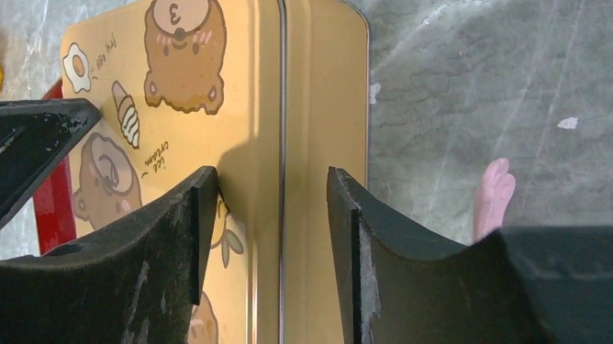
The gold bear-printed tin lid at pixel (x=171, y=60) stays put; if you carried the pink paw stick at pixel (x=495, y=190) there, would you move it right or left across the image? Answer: left
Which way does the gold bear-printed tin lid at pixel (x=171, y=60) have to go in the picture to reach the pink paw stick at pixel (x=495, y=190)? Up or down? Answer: down
